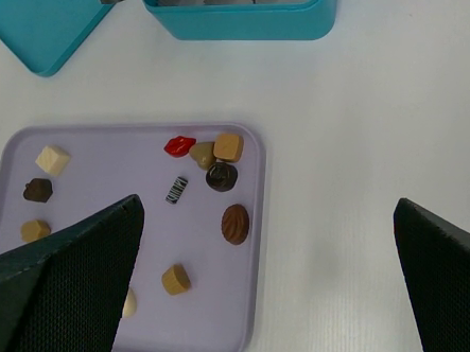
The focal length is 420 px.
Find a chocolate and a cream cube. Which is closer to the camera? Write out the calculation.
Chocolate: pixel (222, 175), depth ≈ 38.1 cm
Cream cube: pixel (54, 157), depth ≈ 43.7 cm
Comparison: 38.1 < 43.7
Closer: chocolate
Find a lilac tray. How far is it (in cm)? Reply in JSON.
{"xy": [198, 329], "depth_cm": 36.8}
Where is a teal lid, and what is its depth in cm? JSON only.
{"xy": [40, 3], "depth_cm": 52.0}
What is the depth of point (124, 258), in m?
0.132
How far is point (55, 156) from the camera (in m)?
0.437
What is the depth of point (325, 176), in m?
0.371
